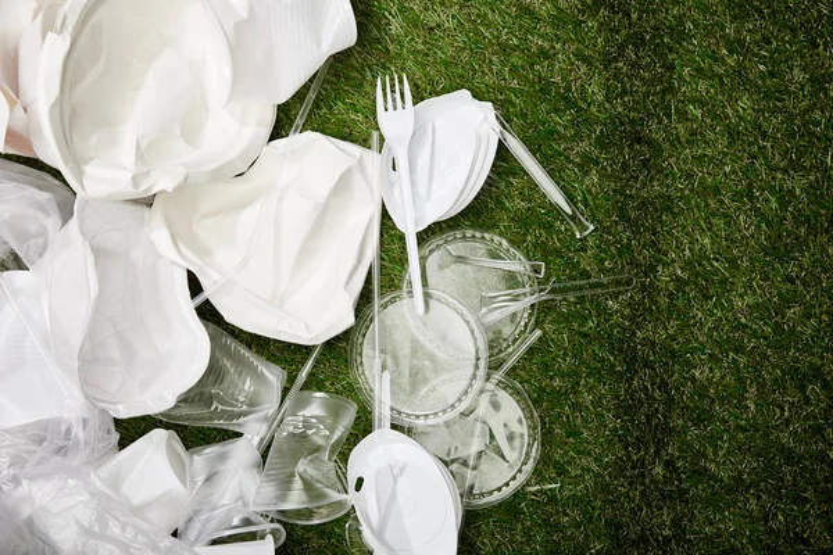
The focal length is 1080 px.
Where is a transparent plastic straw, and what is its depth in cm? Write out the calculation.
Pixel: (376, 286)
Edges: (376, 131), (376, 428)
Size in the image = 428 - 131 = 297 px
True size: about 20.6 cm
Distance = focal length * true size / size in the image = 1080 * 20.6 / 297 = 74.9 cm
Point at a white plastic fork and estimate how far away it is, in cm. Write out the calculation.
Pixel: (399, 144)
Edges: (393, 78), (421, 314)
Size in the image = sqrt((421 - 393)^2 + (314 - 78)^2) = 238 px
True size: about 16.1 cm
Distance = focal length * true size / size in the image = 1080 * 16.1 / 238 = 73.1 cm
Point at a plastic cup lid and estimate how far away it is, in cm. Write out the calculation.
Pixel: (421, 355)
Edges: (354, 332), (482, 378)
Size in the image = sqrt((482 - 354)^2 + (378 - 332)^2) = 136 px
True size: about 9.5 cm
Distance = focal length * true size / size in the image = 1080 * 9.5 / 136 = 75.4 cm
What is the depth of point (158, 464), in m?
0.70
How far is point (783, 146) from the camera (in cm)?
77.7
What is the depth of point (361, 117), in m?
0.77
